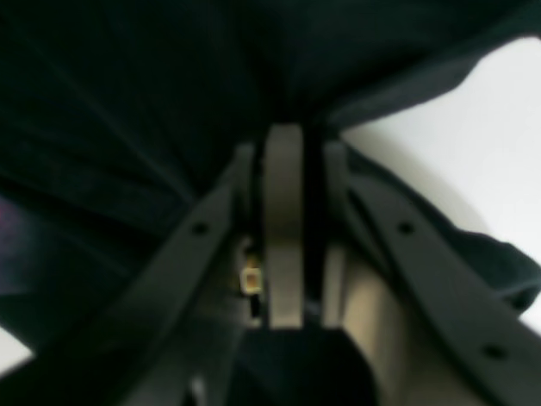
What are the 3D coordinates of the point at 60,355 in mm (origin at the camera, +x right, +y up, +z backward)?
(-25, -18, -60)

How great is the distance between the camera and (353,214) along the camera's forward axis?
0.301 feet

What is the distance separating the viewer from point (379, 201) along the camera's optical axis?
9.3 cm

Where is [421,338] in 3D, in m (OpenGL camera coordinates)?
(0.021, -0.018, -0.063)

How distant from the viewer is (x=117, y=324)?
0.066 metres

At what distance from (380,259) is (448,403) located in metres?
0.026

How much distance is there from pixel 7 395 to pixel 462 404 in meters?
0.051

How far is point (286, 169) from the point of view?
0.101 m

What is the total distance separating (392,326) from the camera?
0.074 m

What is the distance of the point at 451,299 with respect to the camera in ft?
0.218

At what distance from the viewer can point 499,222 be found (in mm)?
208

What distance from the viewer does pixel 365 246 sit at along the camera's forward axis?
0.272ft

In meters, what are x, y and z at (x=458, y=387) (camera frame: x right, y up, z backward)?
(0.022, -0.022, -0.055)

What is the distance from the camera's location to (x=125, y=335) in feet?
0.208
